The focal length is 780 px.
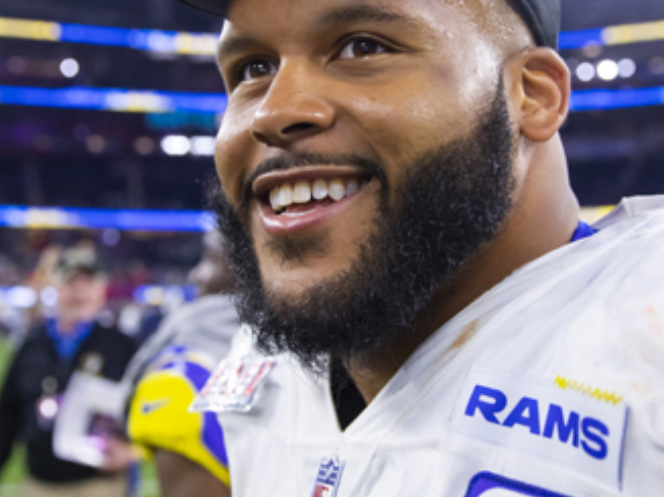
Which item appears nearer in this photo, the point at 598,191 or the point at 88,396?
the point at 88,396

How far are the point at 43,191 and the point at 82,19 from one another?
32.1 feet

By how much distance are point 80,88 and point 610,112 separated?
29.2 m

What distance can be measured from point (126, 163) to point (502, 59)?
46948 mm

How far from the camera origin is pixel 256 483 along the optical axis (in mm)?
1291

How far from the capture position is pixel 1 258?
44496mm

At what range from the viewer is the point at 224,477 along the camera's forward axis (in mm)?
2014

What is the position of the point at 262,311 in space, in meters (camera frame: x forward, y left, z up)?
(1.16, 0.10, -0.09)

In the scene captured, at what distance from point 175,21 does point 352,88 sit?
4117 centimetres

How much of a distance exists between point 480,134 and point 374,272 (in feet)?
0.76

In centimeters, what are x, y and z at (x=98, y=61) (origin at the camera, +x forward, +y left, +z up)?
(4485, 1289, 1047)

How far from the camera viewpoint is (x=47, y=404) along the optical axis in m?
4.77

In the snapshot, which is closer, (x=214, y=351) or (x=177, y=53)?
(x=214, y=351)

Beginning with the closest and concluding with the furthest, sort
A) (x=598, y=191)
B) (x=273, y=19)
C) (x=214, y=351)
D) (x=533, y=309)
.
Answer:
(x=533, y=309) → (x=273, y=19) → (x=214, y=351) → (x=598, y=191)

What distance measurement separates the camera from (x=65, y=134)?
4632cm

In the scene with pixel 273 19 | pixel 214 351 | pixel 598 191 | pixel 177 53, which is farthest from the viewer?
pixel 177 53

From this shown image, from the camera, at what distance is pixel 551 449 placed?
0.74m

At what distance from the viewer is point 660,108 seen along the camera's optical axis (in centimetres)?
3880

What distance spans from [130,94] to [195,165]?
5.28 m

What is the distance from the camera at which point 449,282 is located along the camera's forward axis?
3.49ft

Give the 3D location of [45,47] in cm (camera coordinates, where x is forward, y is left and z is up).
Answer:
(4476, 1570, 1118)

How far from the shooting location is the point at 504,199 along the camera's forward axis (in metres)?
1.04
